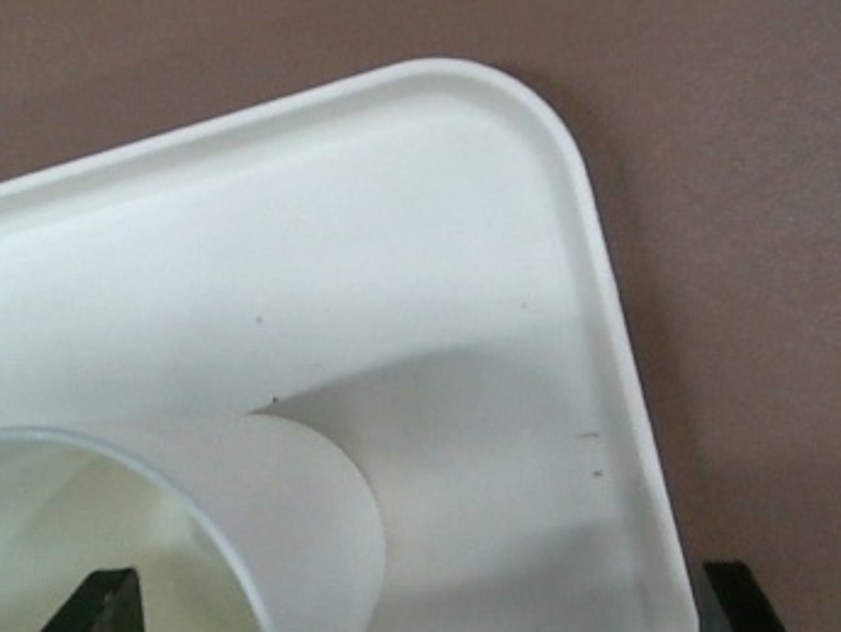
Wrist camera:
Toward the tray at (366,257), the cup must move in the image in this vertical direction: up.
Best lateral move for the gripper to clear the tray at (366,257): right.
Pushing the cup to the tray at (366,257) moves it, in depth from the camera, farther
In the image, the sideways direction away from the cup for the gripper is right.
